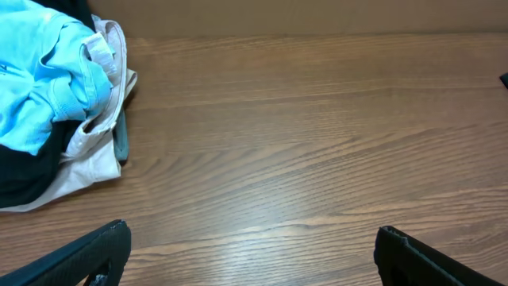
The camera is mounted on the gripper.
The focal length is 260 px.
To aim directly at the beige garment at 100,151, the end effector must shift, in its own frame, down.
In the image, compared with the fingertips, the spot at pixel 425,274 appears lower.
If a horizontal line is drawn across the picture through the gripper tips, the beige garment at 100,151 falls above it.
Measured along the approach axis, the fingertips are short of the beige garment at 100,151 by 20cm.
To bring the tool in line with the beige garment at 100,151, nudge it left.
